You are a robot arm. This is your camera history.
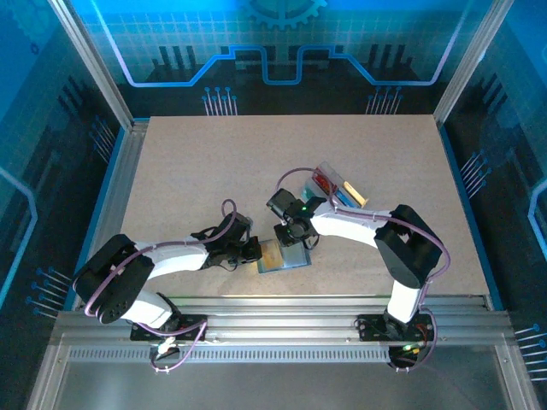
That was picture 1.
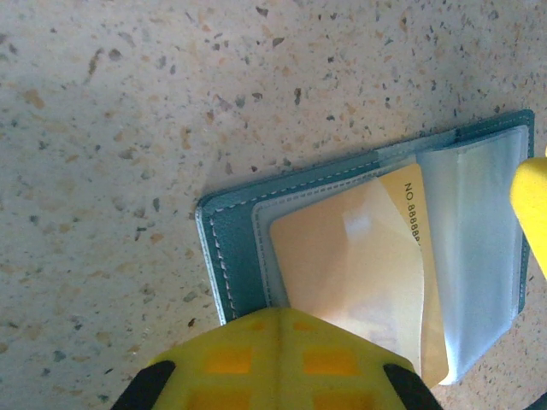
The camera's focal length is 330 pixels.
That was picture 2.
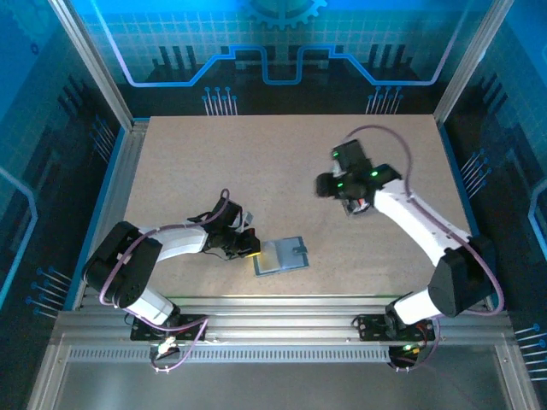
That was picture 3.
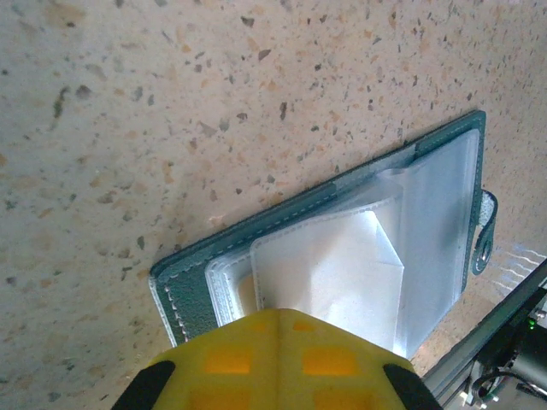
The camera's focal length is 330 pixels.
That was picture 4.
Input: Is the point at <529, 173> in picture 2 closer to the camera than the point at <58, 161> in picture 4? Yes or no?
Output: No
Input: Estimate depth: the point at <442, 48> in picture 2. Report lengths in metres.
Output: Around 0.116 m
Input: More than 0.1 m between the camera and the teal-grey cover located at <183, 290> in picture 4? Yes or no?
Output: No
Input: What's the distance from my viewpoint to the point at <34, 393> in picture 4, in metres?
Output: Around 0.067 m
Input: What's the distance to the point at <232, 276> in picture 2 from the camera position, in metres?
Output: Around 0.084 m
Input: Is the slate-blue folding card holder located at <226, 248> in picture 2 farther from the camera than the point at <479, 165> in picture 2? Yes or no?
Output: No
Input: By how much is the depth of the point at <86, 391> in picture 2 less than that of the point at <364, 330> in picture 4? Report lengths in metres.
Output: 0.053 m
